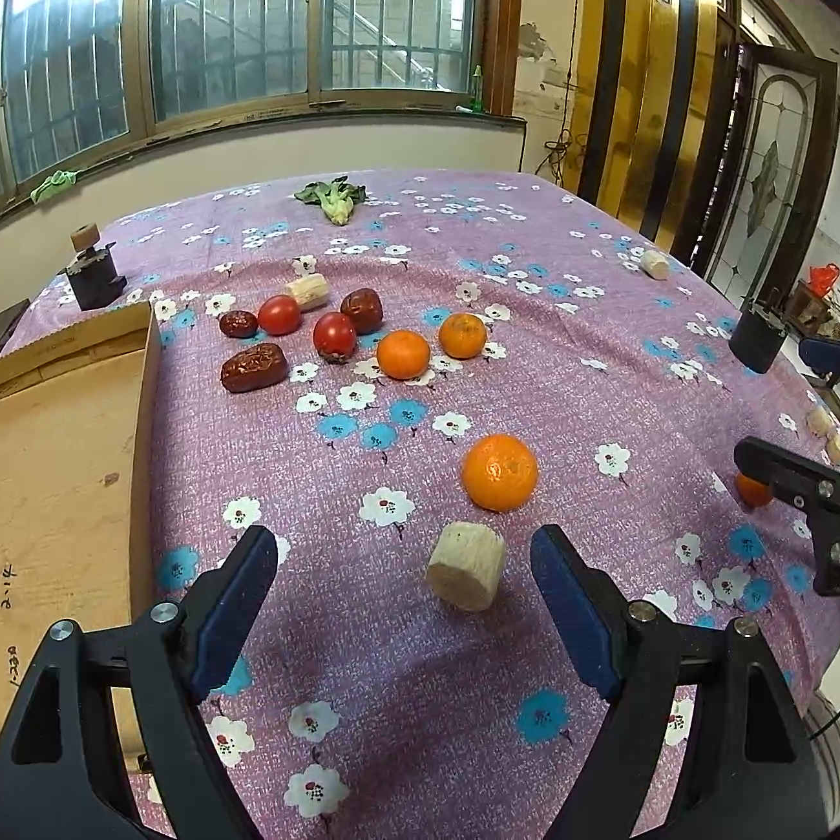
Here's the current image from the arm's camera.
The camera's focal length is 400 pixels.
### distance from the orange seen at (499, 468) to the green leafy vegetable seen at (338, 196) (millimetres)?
About 456mm.

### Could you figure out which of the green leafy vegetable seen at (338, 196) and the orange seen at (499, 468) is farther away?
The green leafy vegetable.

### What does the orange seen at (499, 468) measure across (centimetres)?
About 3.6cm.

